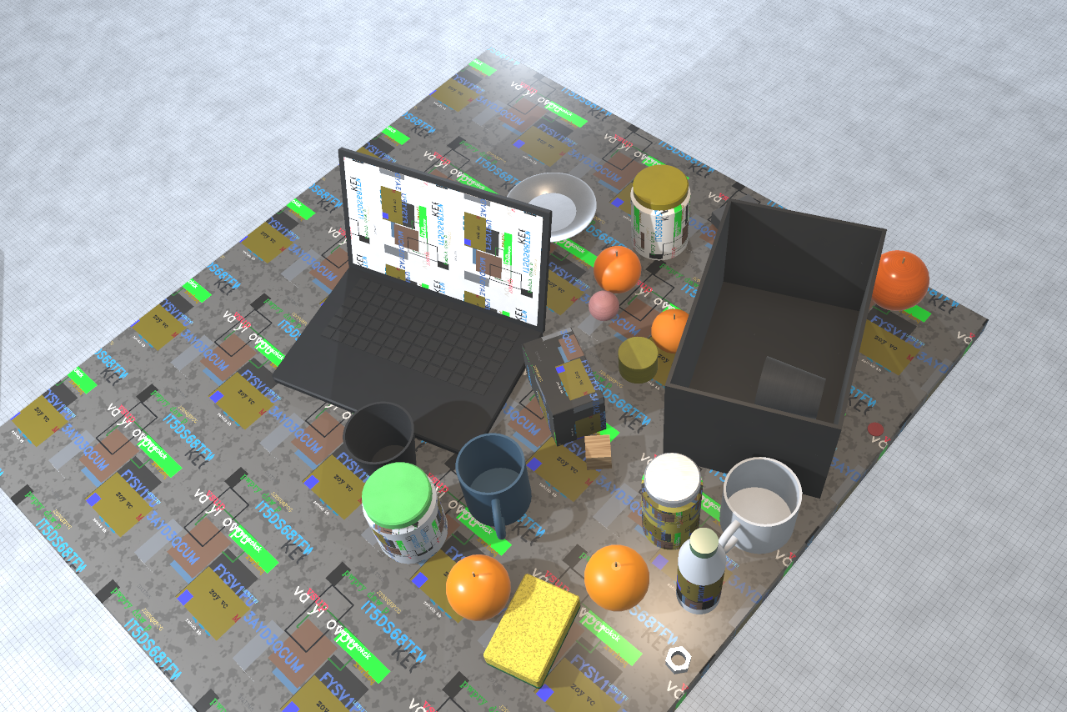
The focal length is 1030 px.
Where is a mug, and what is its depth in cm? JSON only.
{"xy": [492, 473], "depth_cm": 132.4}
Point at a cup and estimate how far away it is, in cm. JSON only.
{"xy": [789, 388], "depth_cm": 128.0}
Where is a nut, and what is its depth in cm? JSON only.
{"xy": [681, 653], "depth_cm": 116.7}
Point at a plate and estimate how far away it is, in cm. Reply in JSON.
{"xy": [559, 198], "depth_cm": 158.1}
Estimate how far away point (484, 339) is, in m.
1.433
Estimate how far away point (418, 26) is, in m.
2.820
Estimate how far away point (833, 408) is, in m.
1.333
